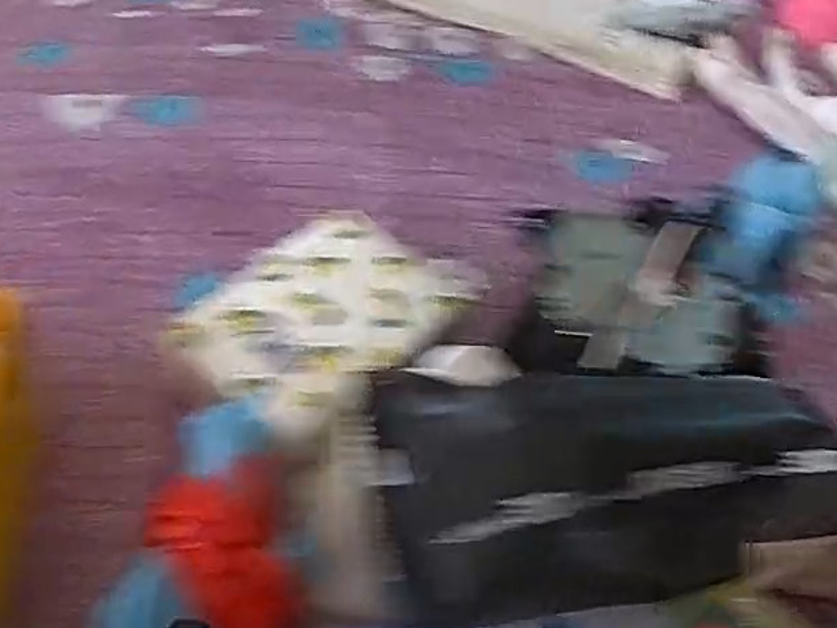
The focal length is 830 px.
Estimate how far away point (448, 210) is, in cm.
29.9
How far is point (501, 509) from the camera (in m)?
0.155
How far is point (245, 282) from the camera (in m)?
0.223
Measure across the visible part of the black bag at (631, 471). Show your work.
Physical size ≈ 4.9 cm
Edge pixels: (619, 377), (649, 601)
Apparent size = √((649 − 619)² + (601 − 377)²) = 226 px
